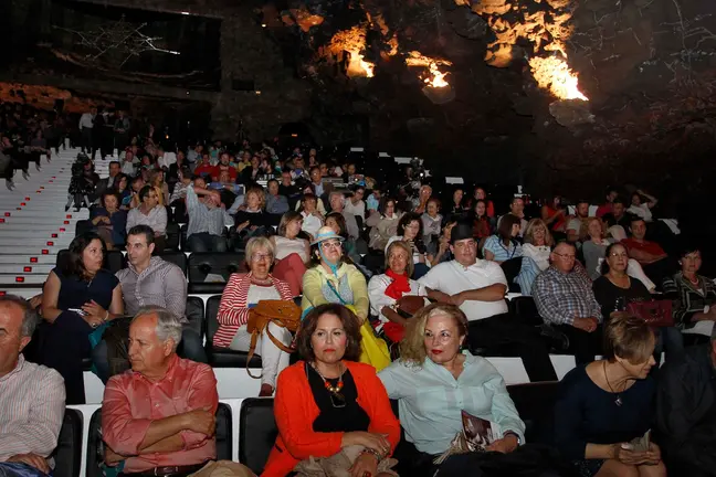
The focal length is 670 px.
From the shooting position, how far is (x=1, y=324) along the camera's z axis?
2518mm

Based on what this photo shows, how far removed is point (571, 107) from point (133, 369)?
9649 millimetres

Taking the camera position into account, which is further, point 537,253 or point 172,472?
point 537,253

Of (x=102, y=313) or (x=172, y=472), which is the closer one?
(x=172, y=472)

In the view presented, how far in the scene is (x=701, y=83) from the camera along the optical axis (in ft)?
29.0

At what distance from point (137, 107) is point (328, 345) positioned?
1965 centimetres

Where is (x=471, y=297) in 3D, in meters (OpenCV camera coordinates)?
(0.72, 0.38, 4.26)

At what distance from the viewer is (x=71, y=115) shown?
18797 mm

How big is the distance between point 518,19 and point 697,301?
24.6 feet

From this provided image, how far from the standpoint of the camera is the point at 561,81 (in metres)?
11.0

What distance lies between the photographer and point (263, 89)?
21172mm

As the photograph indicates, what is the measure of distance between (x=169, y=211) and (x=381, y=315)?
4569 mm

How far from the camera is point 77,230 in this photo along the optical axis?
673 cm

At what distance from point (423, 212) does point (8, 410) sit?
234 inches

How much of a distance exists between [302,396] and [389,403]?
0.37 meters

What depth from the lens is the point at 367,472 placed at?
2.44 m

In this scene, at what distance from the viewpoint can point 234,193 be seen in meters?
8.77

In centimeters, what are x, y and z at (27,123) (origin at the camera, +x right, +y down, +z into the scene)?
(-765, -267, 1545)

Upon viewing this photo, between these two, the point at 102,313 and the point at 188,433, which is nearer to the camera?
the point at 188,433

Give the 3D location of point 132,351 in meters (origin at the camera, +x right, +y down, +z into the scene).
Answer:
(-0.87, 0.44, 2.58)

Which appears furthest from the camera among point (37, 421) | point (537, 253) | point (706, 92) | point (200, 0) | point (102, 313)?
point (200, 0)

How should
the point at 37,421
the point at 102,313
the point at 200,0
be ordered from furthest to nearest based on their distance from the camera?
the point at 200,0 > the point at 102,313 > the point at 37,421

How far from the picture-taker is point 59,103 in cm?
1945
